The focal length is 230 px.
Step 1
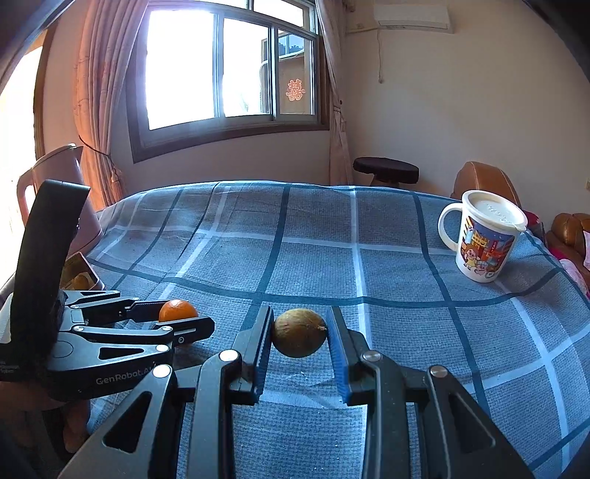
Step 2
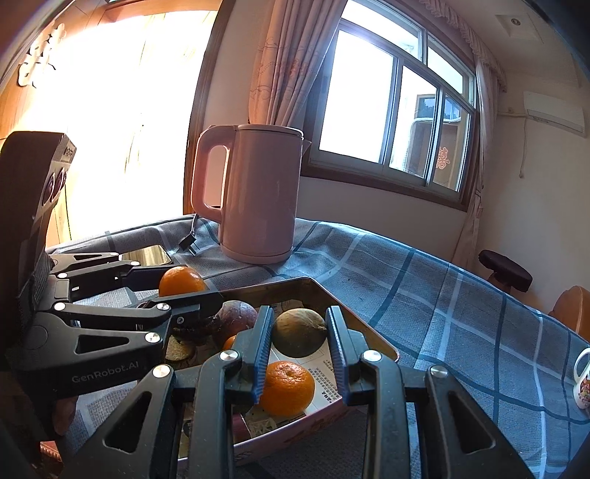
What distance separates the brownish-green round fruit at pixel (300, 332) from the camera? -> 104 mm
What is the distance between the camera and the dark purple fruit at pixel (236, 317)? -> 183 mm
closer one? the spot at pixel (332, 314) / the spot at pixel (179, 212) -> the spot at pixel (332, 314)
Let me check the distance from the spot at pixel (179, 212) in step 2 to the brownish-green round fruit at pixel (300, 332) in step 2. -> 1113 mm
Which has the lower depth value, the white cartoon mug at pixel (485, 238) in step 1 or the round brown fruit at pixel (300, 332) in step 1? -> the round brown fruit
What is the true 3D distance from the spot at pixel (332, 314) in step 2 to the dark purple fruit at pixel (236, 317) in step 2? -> 103 mm
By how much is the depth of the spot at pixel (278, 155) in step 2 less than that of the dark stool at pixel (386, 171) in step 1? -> 1345 mm
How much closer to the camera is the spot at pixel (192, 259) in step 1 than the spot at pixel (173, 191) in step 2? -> 688 mm
